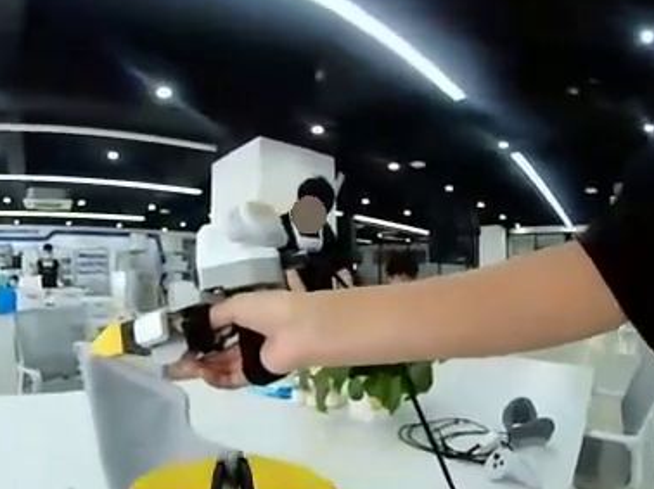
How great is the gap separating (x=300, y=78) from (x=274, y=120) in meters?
0.750

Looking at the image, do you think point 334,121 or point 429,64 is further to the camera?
point 334,121

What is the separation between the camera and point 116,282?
3587mm

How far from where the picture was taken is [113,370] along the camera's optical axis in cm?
25.3

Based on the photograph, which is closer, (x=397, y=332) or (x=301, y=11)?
(x=397, y=332)

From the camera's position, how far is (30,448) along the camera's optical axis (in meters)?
0.474

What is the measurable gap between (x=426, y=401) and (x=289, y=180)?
319.0cm

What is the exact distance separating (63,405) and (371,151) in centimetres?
425.4

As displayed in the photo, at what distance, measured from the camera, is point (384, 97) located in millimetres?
3416

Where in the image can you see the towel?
(139,415)

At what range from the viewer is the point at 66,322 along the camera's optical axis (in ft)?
6.640

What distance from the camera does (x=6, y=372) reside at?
5.378 ft

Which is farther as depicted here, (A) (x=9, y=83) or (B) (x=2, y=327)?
(A) (x=9, y=83)

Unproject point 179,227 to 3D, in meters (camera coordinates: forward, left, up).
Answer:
(5.364, 2.274, 0.302)

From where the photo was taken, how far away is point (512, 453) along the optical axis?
56.4 centimetres

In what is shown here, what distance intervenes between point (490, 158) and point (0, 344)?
544.0cm

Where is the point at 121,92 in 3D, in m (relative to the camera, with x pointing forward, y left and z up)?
(2.845, 1.817, 1.509)

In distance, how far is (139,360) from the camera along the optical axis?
0.886ft

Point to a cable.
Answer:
(450, 438)

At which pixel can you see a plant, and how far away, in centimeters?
(372, 384), 82.3 centimeters
